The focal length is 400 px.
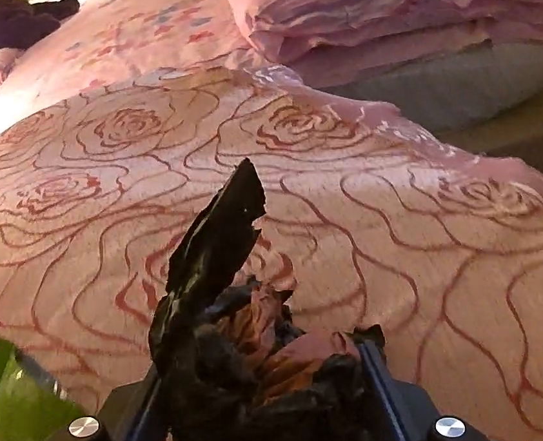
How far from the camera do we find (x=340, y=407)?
0.09m

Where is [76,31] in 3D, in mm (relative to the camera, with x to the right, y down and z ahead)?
(-642, -647, 1106)

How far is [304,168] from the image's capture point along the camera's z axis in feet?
0.76

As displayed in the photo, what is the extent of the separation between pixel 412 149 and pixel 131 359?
202 mm

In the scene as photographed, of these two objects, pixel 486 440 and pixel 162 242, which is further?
pixel 162 242

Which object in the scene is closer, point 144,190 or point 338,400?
point 338,400

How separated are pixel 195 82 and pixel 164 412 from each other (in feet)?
0.99

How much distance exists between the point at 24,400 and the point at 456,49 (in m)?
0.81

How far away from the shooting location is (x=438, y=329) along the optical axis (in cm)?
14.5

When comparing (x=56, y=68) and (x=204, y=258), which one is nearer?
(x=204, y=258)

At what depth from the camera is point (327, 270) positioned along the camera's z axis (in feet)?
0.56

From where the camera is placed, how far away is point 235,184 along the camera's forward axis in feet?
0.35

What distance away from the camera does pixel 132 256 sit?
19.3 cm

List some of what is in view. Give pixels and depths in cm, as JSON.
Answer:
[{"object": "crumpled black plastic bag", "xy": [220, 283], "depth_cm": 10.2}, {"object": "folded pink quilt", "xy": [401, 4], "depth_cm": 60.5}]

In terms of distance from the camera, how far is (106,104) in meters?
0.35

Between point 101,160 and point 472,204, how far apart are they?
259 mm

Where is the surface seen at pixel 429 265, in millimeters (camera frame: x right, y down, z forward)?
(70, 19, 166)

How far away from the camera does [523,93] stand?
2.392 feet
